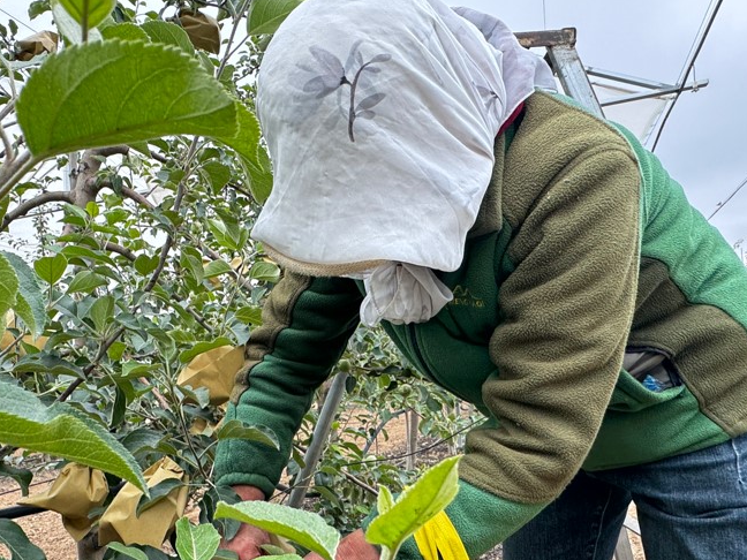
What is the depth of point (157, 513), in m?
0.987
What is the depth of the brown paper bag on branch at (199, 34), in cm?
132.2
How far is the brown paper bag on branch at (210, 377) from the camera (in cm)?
129.0
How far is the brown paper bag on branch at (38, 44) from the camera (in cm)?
132.9
